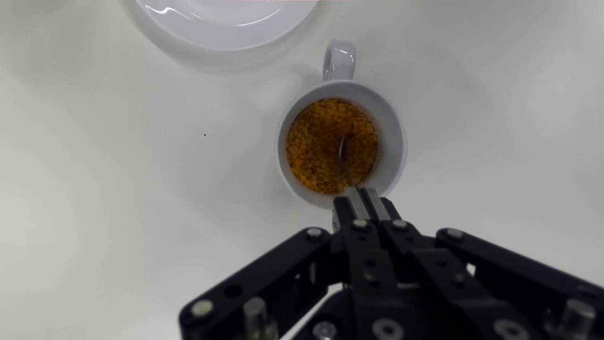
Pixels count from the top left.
From the camera, how far is point (157, 235) in m?
about 0.315 metres
What is the depth value of the plate at (227, 35) in m?
about 0.290 metres
Which has the larger depth value, point (571, 324) or point (542, 199)?
point (542, 199)
From point (580, 102), how far is the plate at (227, 35) in m?
about 0.338 metres
Judging from the image, how far is point (571, 324) from point (132, 136) in m?
about 0.325 metres
From this vantage point, how far off is point (70, 308) in m?
about 0.321 metres
Along the viewing direction, how far away is point (132, 136) in m?
about 0.305 metres
